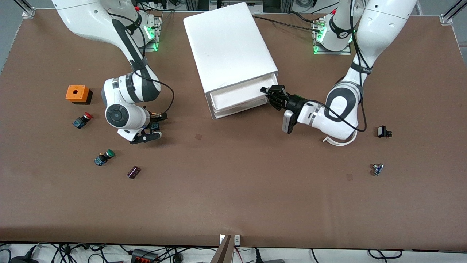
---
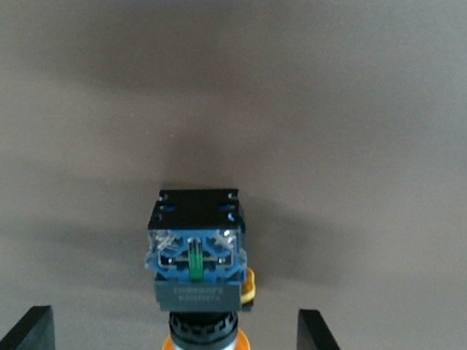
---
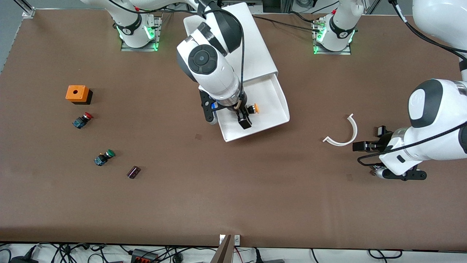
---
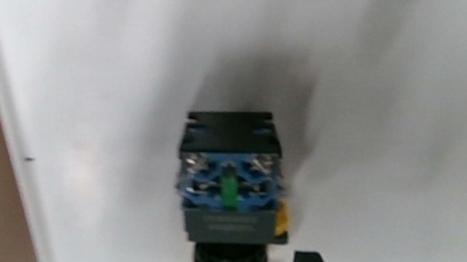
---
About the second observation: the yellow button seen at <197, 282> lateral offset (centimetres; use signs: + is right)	0.7
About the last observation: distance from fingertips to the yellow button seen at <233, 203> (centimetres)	4.1
